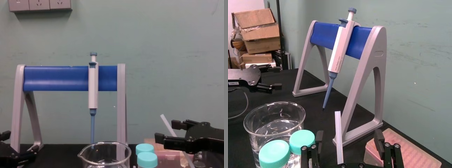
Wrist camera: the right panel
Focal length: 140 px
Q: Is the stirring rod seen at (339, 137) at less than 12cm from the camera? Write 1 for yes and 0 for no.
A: 0
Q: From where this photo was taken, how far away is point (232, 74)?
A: That's 35cm.
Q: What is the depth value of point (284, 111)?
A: Around 27cm.
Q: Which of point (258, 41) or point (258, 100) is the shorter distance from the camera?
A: Closer: point (258, 100)
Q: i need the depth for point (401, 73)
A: The depth is 65cm.
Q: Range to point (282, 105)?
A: Somewhere near 27cm.
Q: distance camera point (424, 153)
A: The camera is 27cm from point (424, 153).
